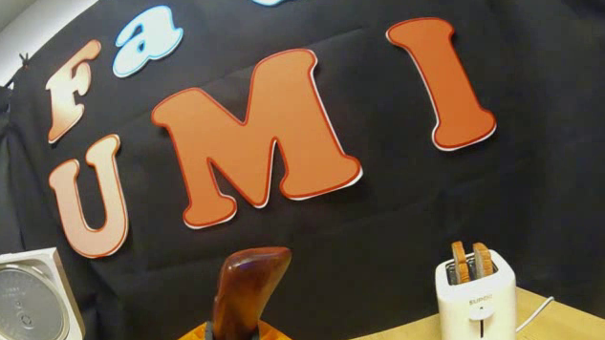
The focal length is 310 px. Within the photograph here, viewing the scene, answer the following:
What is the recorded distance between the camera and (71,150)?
669mm

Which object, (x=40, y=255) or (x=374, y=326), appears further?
(x=374, y=326)

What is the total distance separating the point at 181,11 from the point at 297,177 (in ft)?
1.89

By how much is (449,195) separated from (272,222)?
35.6cm

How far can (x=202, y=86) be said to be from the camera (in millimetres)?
608

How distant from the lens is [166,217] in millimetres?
608

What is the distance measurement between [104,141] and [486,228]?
35.84 inches

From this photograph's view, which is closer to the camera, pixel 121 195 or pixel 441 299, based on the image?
pixel 441 299

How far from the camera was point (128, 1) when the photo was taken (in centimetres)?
71.3

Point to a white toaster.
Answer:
(477, 310)

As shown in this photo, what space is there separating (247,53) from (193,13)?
23.0 cm

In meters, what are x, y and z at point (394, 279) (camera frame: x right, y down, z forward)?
(0.196, 0.240, 0.560)

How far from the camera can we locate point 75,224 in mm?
647

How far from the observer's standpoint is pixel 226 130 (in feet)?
1.91

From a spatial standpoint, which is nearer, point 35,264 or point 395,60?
point 35,264

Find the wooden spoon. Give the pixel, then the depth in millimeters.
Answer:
[248, 276], 104 millimeters

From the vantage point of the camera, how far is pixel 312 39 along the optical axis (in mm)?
584

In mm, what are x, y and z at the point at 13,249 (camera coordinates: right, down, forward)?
(-968, 307, 655)

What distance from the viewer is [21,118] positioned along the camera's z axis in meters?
0.75
